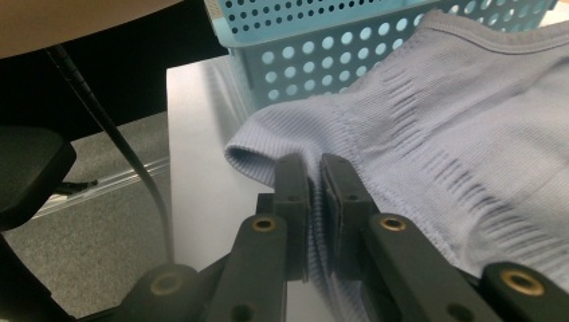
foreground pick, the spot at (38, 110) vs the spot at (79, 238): the spot at (79, 238)
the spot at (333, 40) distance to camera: 8.4 in
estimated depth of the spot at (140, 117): 55.4 in
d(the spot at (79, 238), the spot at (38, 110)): 25.1 in
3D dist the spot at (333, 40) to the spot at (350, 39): 0.5 in
